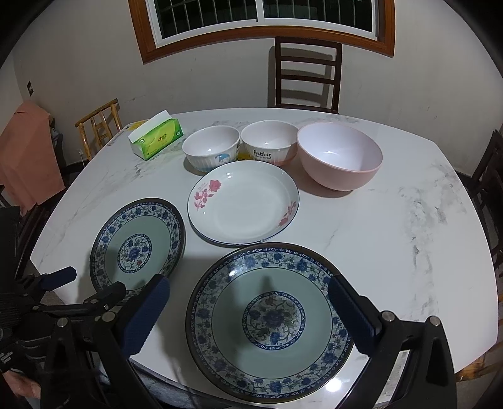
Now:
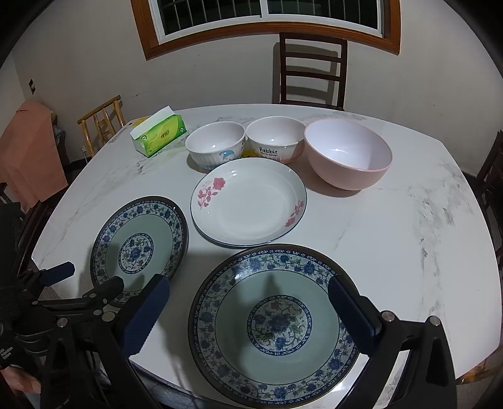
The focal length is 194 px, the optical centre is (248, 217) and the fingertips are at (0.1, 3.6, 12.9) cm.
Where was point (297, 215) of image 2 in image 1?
[290, 215]
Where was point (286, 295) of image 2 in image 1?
[280, 292]
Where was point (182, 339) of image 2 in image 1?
[179, 335]
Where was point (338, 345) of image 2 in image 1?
[332, 339]
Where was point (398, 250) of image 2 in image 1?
[390, 249]
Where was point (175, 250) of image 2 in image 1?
[173, 249]
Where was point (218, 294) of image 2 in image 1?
[214, 291]
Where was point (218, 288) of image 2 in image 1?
[214, 285]
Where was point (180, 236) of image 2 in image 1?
[178, 236]
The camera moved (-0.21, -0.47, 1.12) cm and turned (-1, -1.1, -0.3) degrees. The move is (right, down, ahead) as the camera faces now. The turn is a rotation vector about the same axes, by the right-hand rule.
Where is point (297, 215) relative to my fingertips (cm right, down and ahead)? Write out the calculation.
In image 1: (290, 215)
Lens distortion: small
Without the rotation = (290, 215) rotated by (1, 1.1, 0.3) degrees = (294, 212)
Shift in x = 294 - 297 = -3 px, too small to triangulate
Estimated depth ≈ 25.7 cm
Right of the camera = (x - centre x) · depth / focal length = (297 - 248) · 25.7 / 194 = 6.5 cm
Down from the camera = (y - centre y) · depth / focal length = (215 - 217) · 25.7 / 194 = -0.3 cm
Offset = (right, down, depth) - fingertips = (6.5, -0.3, 25.7) - (0.1, 3.6, 12.9) = (6.4, -3.9, 12.8) cm
Would the fingertips close on that exact spot? no
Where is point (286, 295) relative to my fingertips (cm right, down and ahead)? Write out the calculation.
In image 1: (280, 292)
Lens distortion: small
Without the rotation = (280, 292) rotated by (1, 1.1, 0.3) degrees = (283, 289)
Shift in y = 289 - 295 = -6 px, too small to triangulate
Estimated depth ≈ 21.2 cm
Right of the camera ≈ 4.5 cm
Down from the camera ≈ 9.2 cm
Offset = (right, down, depth) - fingertips = (4.5, 9.2, 21.2) - (0.1, 3.6, 12.9) = (4.4, 5.6, 8.3) cm
Would the fingertips close on that exact spot? no
